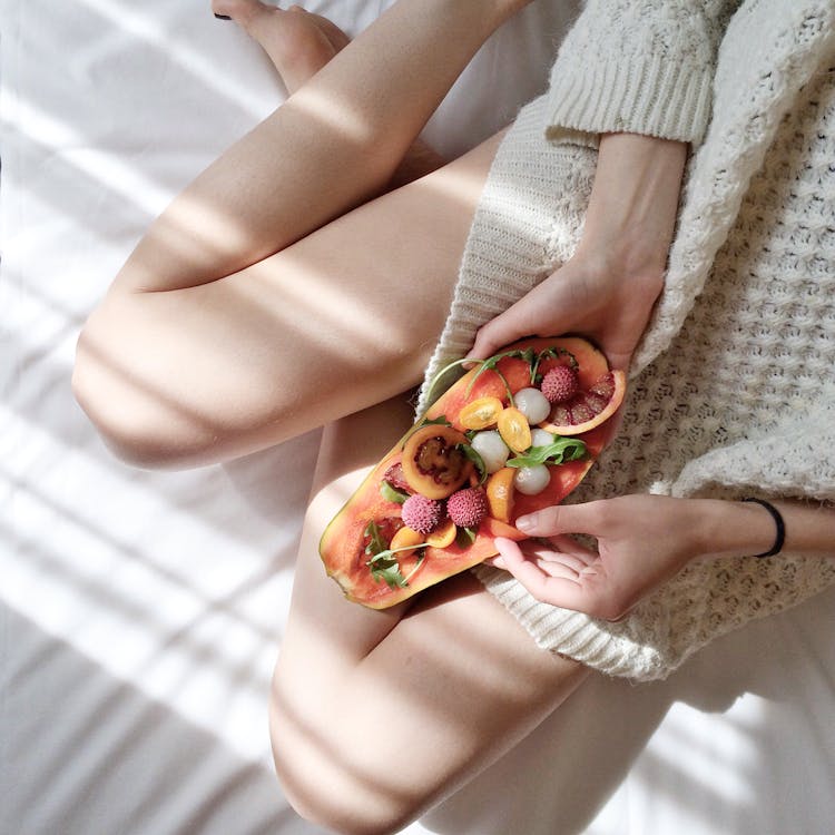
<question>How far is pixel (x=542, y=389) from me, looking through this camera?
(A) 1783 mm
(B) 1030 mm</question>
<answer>B</answer>
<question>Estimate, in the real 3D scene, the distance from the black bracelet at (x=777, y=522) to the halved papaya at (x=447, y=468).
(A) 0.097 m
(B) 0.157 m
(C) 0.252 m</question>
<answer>C</answer>
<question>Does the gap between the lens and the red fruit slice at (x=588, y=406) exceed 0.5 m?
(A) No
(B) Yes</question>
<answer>B</answer>
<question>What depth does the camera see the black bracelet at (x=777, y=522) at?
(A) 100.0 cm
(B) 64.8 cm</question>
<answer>A</answer>
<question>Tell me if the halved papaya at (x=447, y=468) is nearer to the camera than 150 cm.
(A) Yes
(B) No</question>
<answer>A</answer>
